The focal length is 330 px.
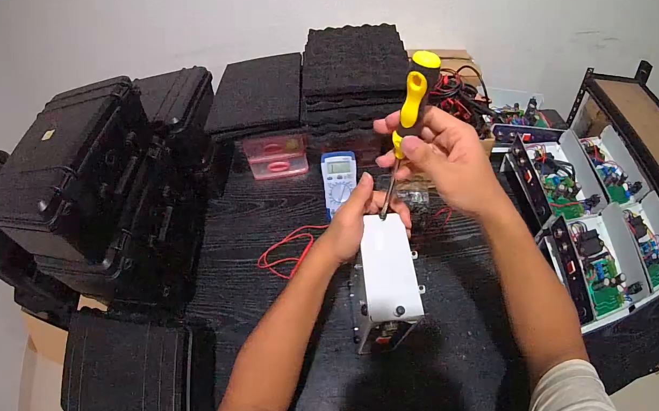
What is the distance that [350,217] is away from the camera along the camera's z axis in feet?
1.259

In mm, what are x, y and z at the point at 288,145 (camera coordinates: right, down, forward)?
(-88, -126, 687)

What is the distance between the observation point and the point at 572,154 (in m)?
0.570

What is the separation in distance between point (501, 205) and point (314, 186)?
19.02 inches

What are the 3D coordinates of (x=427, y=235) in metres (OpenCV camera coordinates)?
(0.188, 0.061, 0.621)

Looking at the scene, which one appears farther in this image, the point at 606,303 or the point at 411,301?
the point at 606,303

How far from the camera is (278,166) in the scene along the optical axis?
2.385 ft

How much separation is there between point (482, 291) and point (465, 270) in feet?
0.174

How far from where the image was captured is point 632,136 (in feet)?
1.874

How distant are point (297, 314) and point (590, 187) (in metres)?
0.606

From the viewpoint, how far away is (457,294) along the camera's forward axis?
1.804ft

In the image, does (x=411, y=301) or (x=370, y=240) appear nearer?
(x=411, y=301)

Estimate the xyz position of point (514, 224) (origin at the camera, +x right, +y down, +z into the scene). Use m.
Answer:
(0.192, 0.026, 0.306)

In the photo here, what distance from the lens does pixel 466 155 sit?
0.300 metres

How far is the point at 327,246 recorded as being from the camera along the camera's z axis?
401mm

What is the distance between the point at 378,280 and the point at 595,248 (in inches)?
16.99

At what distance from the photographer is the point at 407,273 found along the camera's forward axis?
1.220ft

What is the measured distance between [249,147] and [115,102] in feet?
1.093

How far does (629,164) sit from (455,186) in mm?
597

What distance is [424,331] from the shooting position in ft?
1.701
